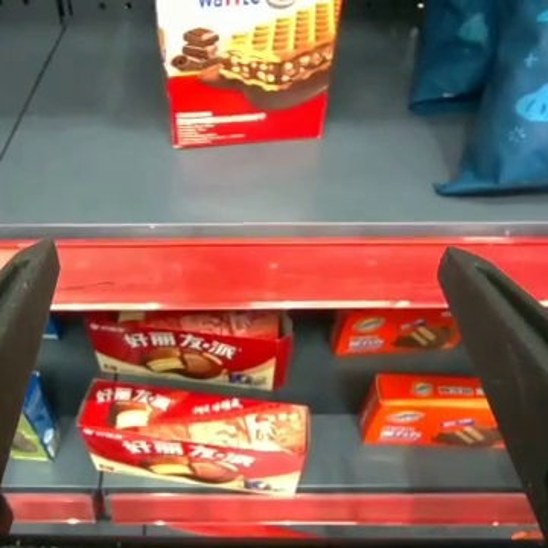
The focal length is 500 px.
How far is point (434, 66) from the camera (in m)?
0.356
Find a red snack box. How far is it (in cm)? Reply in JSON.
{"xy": [180, 436], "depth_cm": 51.8}
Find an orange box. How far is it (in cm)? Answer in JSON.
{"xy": [426, 410], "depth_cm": 56.0}
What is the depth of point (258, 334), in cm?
59.6
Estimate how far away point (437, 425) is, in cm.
58.0
